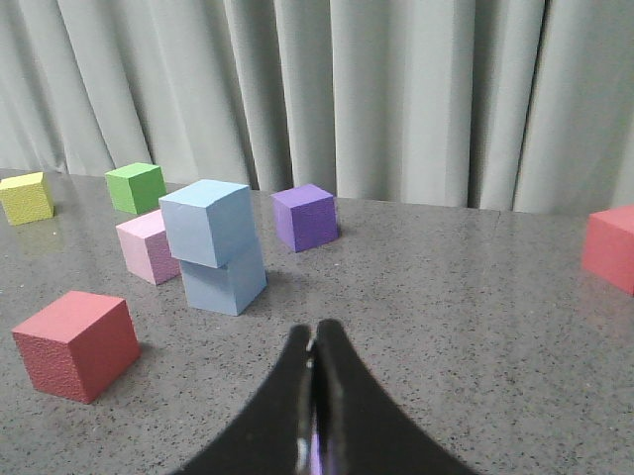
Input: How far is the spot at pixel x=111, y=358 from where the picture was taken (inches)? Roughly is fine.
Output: about 16in
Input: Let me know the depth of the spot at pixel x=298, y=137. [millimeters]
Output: about 752mm
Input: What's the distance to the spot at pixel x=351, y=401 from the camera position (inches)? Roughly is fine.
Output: about 3in
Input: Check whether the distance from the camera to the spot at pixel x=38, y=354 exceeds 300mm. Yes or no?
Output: yes
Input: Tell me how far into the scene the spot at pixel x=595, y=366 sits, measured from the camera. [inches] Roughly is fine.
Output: about 15in
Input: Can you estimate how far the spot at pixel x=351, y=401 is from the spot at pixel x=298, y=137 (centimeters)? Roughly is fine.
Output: about 69cm
